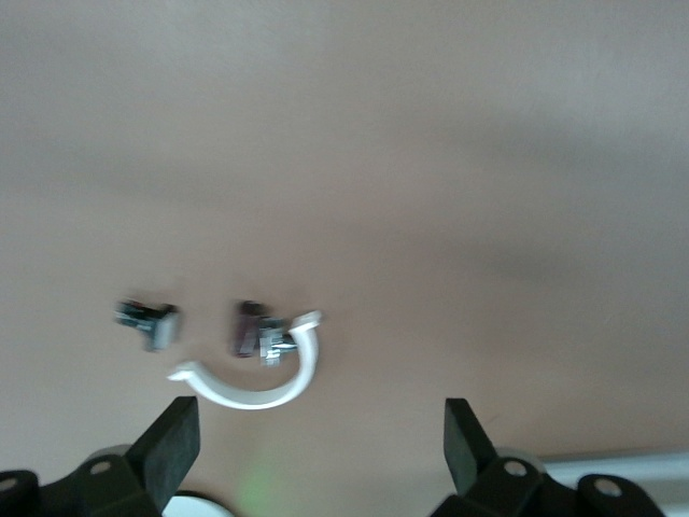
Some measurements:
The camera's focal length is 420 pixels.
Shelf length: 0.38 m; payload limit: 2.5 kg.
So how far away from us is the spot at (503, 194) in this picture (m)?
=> approximately 0.408 metres
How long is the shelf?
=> The shelf is 0.38 m long.
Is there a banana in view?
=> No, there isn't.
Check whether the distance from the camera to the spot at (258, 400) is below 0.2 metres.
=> no
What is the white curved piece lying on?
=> A plain, light brownish-grey surface.
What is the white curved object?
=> It is a smooth, C-shaped white piece that looks like part of a ring.
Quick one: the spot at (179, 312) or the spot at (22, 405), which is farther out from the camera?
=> the spot at (22, 405)
